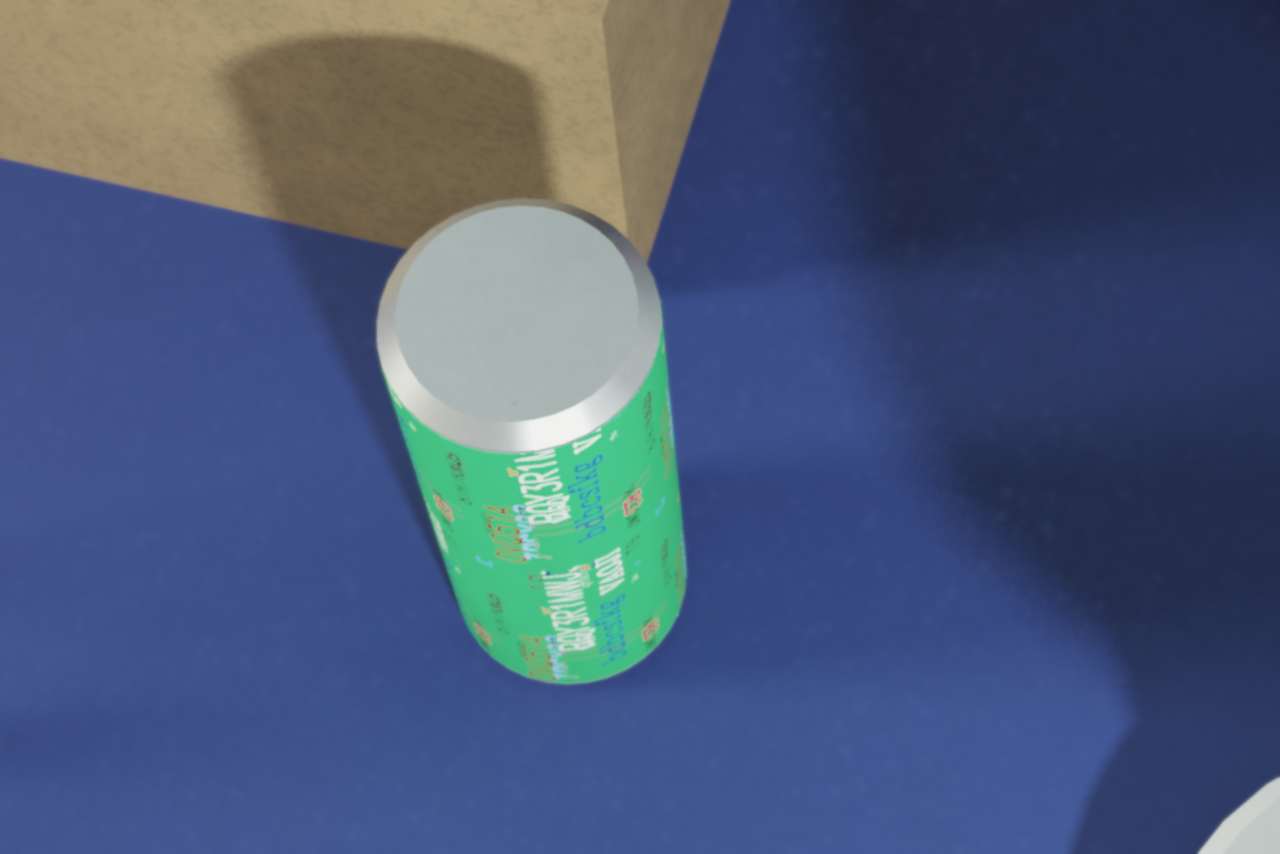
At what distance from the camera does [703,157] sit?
63.5 centimetres

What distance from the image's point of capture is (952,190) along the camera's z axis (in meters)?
0.627

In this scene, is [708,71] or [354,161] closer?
[354,161]

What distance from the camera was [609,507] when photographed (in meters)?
0.493

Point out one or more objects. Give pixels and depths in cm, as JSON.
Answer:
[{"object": "can", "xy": [541, 433], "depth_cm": 45.8}]

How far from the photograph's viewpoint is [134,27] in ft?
1.858

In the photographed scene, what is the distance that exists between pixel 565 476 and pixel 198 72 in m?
0.163

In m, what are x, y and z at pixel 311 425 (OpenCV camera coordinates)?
(-0.079, 0.000, 0.609)

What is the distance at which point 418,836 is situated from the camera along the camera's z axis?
22.20 inches

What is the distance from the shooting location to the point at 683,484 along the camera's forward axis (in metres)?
0.597

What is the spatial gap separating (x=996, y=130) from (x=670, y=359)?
0.103 m

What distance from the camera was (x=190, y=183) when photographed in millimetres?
629

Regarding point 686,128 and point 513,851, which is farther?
point 686,128

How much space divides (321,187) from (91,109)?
0.058 meters

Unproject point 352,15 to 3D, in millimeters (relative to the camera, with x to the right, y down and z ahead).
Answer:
(-61, -87, 536)

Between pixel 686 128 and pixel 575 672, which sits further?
pixel 686 128

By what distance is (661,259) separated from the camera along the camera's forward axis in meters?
0.623

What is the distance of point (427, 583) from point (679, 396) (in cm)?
7.5
